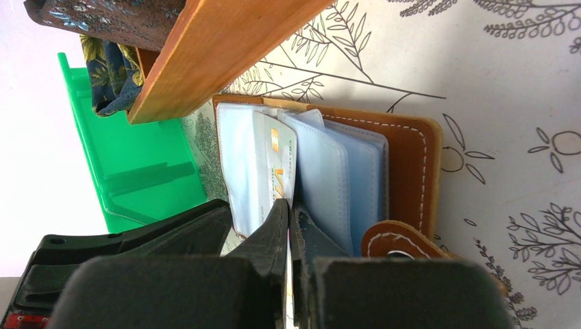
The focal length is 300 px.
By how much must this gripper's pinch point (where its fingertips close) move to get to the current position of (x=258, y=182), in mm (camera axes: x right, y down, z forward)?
(-19, -10, 18)

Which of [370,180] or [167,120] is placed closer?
[370,180]

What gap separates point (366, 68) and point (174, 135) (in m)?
0.22

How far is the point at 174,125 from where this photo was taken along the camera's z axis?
28.0cm

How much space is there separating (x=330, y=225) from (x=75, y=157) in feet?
2.37

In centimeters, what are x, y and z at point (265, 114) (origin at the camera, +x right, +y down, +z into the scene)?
(-1.4, -2.7, 14.9)

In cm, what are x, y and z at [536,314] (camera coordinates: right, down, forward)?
(6.7, 4.0, 8.1)

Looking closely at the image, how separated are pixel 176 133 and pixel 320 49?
19.9cm

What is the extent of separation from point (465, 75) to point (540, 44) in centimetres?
1.7

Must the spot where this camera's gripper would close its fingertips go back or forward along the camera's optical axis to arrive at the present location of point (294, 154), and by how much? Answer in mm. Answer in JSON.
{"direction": "back", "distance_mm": 20}

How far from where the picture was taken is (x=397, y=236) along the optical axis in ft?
0.29

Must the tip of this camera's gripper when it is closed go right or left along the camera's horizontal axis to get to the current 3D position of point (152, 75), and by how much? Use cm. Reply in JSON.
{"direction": "left", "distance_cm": 7.1}

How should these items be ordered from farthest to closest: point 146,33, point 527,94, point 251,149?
point 251,149, point 146,33, point 527,94

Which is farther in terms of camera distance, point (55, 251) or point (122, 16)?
point (55, 251)

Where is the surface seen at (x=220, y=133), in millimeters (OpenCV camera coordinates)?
(-46, -22, 188)

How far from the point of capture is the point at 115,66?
0.22 meters

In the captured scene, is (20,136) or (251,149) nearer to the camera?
(251,149)

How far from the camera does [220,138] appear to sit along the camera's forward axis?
0.622 feet

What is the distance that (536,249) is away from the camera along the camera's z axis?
77mm

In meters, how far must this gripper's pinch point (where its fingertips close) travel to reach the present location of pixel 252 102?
0.06

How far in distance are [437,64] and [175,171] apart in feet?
0.75

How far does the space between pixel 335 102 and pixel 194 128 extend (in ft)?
0.56

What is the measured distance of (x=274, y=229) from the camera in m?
0.10

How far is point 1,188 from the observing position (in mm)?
594

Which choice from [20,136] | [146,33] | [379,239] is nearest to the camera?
[379,239]

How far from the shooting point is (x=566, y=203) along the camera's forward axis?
0.230 ft

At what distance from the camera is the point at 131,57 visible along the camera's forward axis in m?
0.16
